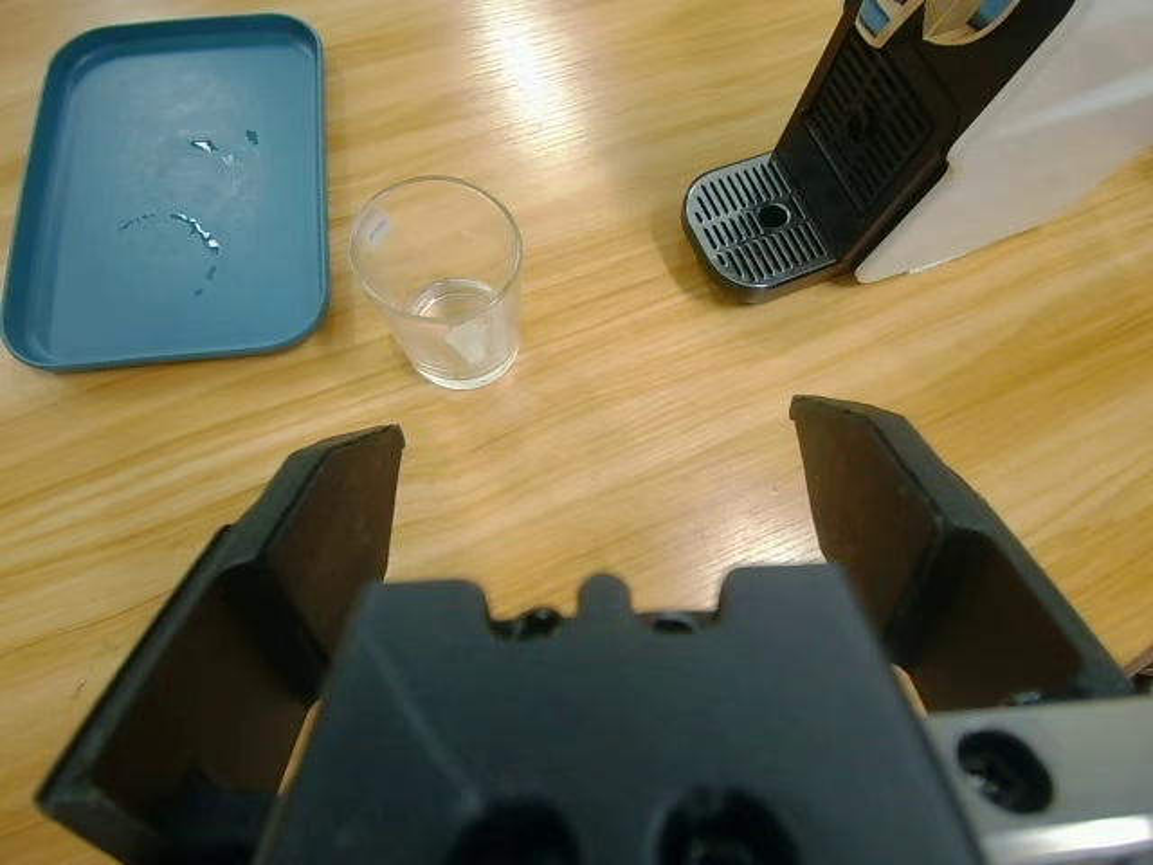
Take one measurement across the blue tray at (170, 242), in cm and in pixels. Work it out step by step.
Physical span ≈ 16.7 cm
Edge pixels: (22, 196), (322, 187)
Apparent span = √((322 - 22)² + (196 - 187)²) = 300 px
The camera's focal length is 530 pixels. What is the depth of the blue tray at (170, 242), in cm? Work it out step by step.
Distance from the camera = focal length · physical span / apparent span = 530 · 16.7 / 300 = 29.5 cm
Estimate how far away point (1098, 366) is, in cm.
35.0
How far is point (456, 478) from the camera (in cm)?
28.8
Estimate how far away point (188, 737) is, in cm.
6.3
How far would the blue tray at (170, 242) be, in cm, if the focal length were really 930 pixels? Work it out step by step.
Distance from the camera = focal length · physical span / apparent span = 930 · 16.7 / 300 = 51.8 cm
